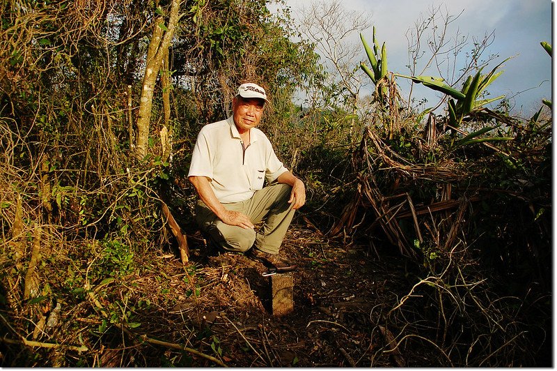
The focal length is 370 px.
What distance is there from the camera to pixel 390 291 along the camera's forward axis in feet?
9.89

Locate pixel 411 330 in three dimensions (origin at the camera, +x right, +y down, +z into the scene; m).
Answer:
(0.91, 0.99, 2.55)

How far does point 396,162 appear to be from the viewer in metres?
3.64

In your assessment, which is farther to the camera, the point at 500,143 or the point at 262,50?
the point at 262,50

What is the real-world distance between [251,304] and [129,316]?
2.90 feet

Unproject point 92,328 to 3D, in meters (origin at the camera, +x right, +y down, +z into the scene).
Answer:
(-1.14, 0.88, 2.29)

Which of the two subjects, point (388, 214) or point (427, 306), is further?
point (388, 214)

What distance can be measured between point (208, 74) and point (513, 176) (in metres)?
3.82

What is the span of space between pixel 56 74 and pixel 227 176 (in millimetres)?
1701

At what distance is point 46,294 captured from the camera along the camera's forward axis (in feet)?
7.68

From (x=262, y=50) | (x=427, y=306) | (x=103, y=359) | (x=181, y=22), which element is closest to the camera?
(x=103, y=359)

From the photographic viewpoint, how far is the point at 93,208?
3.23m

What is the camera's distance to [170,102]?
461 centimetres

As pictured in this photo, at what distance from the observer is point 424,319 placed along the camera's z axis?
8.63 feet

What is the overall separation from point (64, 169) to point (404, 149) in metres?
3.11

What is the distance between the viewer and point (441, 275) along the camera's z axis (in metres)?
2.67

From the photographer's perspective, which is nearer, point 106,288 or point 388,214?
point 106,288

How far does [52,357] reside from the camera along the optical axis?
2010 millimetres

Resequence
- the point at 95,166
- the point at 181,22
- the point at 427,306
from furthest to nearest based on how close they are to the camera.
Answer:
the point at 181,22
the point at 95,166
the point at 427,306

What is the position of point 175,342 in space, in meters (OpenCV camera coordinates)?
(-0.63, 0.96, 2.28)

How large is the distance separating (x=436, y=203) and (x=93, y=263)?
2.78 meters

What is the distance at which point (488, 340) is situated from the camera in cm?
228

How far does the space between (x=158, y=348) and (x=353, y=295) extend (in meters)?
1.56
